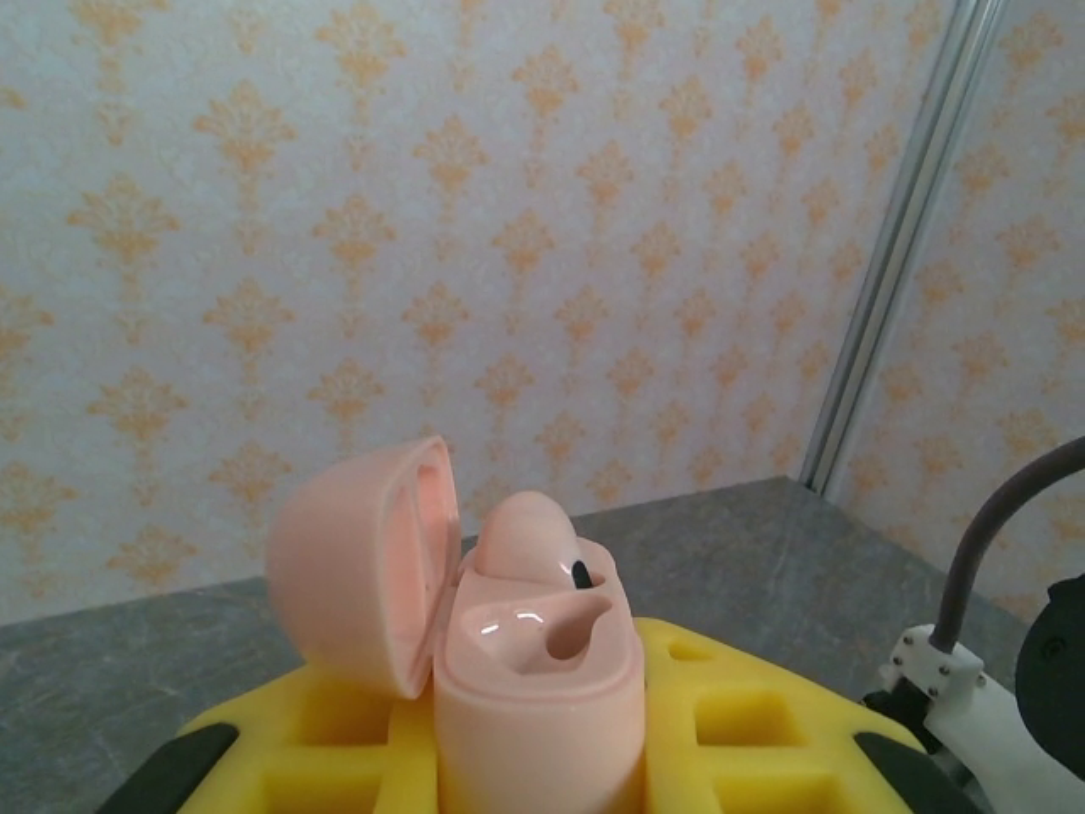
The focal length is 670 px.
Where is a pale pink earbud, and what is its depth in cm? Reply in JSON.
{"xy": [529, 543], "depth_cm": 8.1}
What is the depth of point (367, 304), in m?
0.509
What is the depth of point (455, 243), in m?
0.525
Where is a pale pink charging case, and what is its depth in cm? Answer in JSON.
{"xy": [533, 657], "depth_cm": 6.8}
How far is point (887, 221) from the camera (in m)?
0.771
